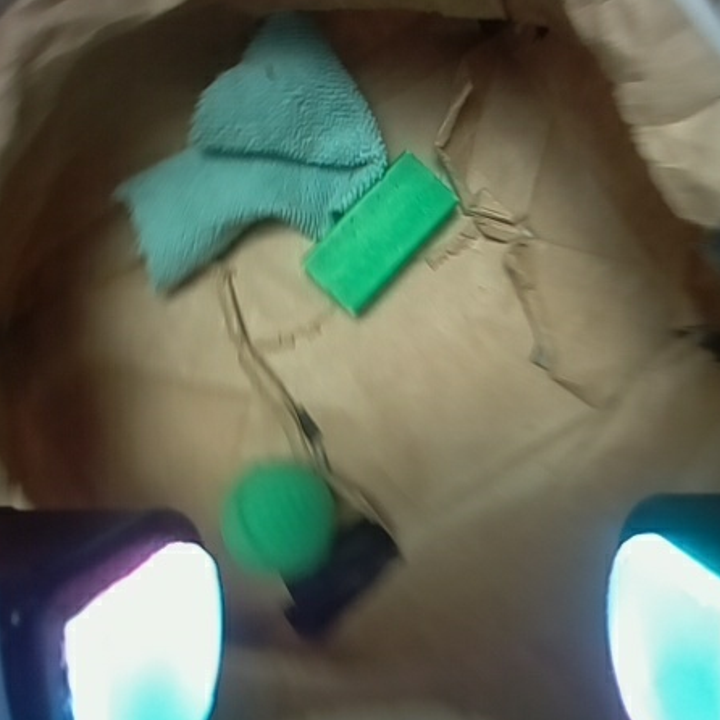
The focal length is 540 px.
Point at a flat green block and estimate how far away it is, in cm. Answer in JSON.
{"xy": [380, 231], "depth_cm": 20.4}
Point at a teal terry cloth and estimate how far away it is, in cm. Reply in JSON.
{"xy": [255, 144], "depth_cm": 18.9}
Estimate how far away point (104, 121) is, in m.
0.178
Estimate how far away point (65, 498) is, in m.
0.213
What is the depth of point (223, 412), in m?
0.215
